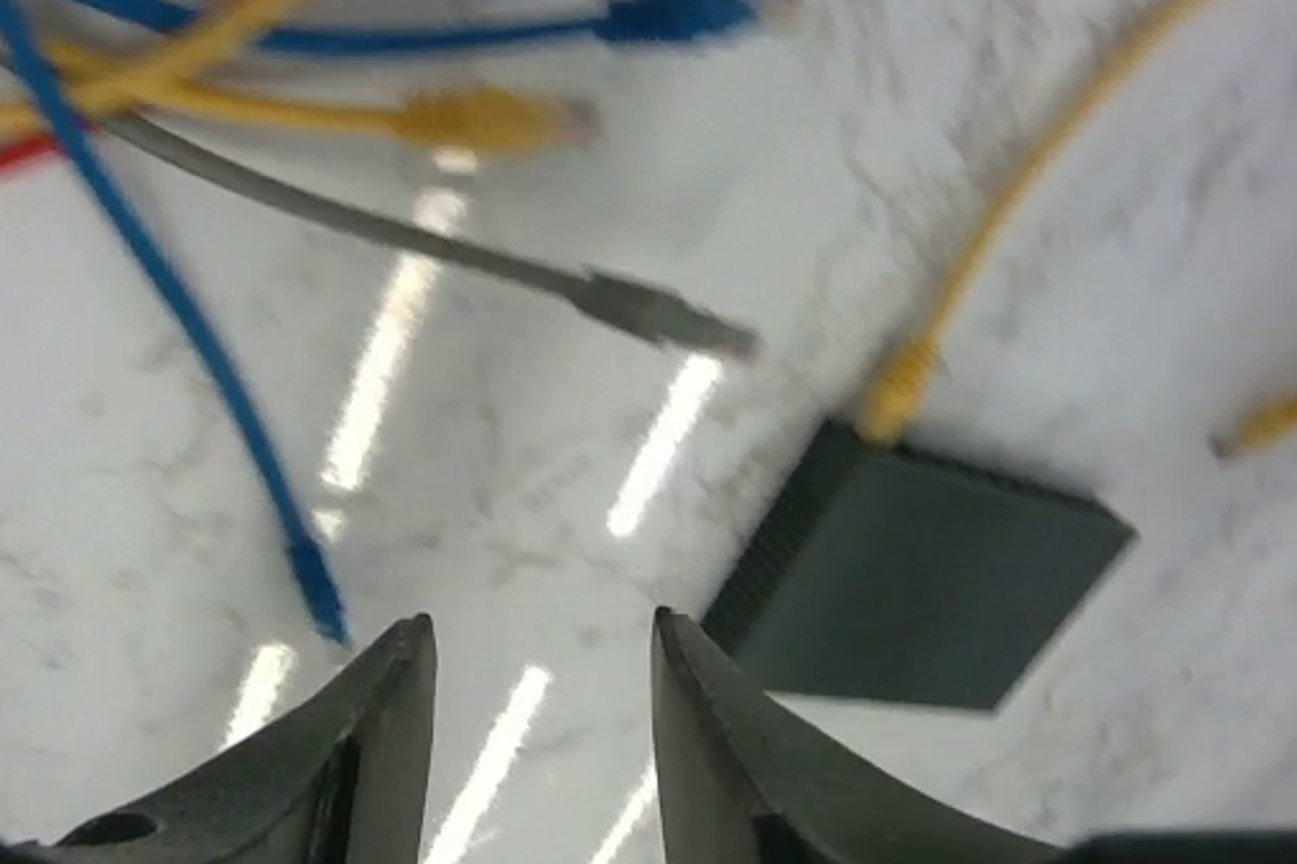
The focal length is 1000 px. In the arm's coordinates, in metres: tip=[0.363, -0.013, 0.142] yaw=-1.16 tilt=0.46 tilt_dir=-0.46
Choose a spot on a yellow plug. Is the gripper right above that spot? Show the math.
Yellow plug: pixel (475, 118)
Where the gripper would land: (358, 306)
Offset right in the picture ≈ 0.024 m
Offset up in the picture ≈ 0.050 m
Picture right, in the arm's axes = (cos(yaw), sin(yaw)) = (cos(-1.16), sin(-1.16)) = (0.399, -0.917)
Picture up, in the arm's axes = (-sin(yaw), cos(yaw)) = (0.917, 0.399)
Move = offset right × picture right + offset up × picture up = 0.024 × (0.399, -0.917) + 0.050 × (0.917, 0.399) = (0.055, -0.002) m
Target = tip + move = (0.363, -0.013) + (0.055, -0.002) = (0.418, -0.015) m
Length of the move = √(0.055² + (-0.002)²) = 0.055 m
Lined up (within 0.02 m)? 0.055 ≥ 0.02, so no
